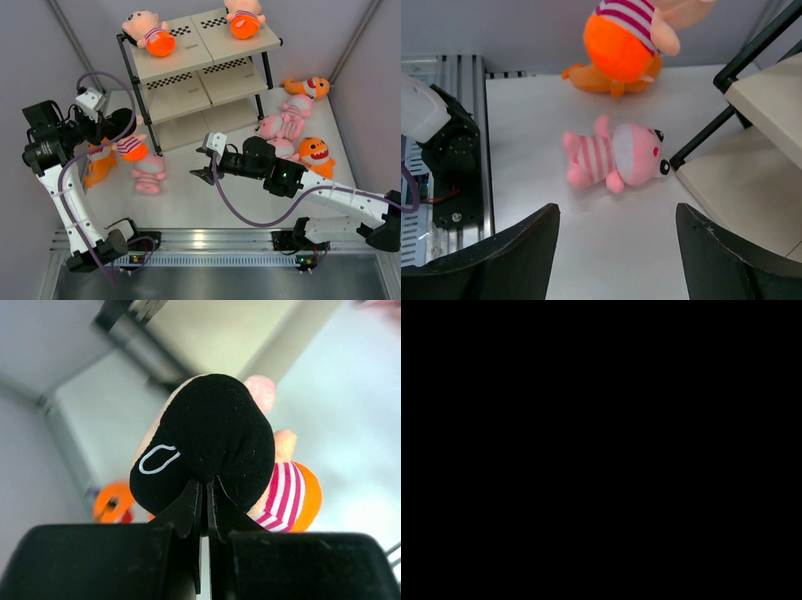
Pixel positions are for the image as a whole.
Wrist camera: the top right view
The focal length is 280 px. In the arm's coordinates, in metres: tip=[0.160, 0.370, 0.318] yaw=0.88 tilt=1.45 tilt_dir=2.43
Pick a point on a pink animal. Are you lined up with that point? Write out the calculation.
Pink animal: pixel (613, 152)
Spot straight below the gripper: (583, 297)
Error right in the picture: about 0.030 m
Error up in the picture: about 0.215 m
Picture right, in the arm's axes = (cos(yaw), sin(yaw)) = (cos(0.88), sin(0.88)) = (0.637, 0.771)
Picture up, in the arm's axes = (-sin(yaw), cos(yaw)) = (-0.771, 0.637)
Move = error right * picture right + error up * picture up = 0.030 * (0.637, 0.771) + 0.215 * (-0.771, 0.637) = (-0.147, 0.160) m
Goal = tip + move = (0.160, 0.370) + (-0.147, 0.160) = (0.013, 0.530) m
Distance to move = sqrt((-0.147)^2 + 0.160^2) = 0.217 m
Lined up (within 0.02 m)? 0.217 >= 0.02, so no
